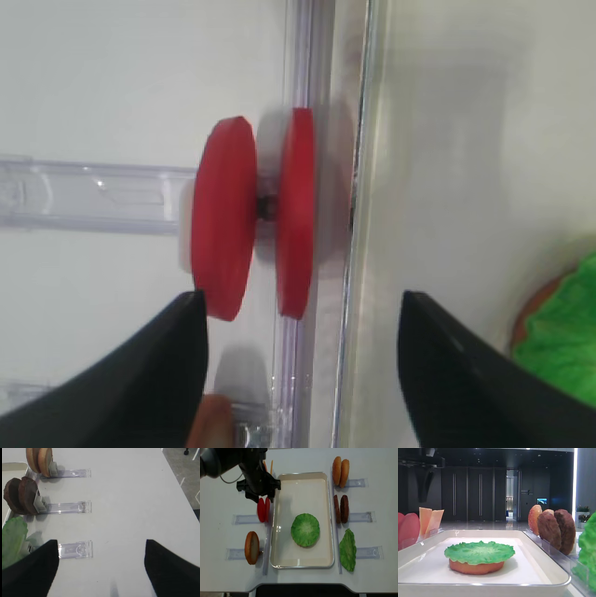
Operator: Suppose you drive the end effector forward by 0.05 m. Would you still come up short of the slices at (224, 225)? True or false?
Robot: false
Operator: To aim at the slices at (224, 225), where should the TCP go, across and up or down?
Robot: 0.026 m to the left and 0.007 m up.
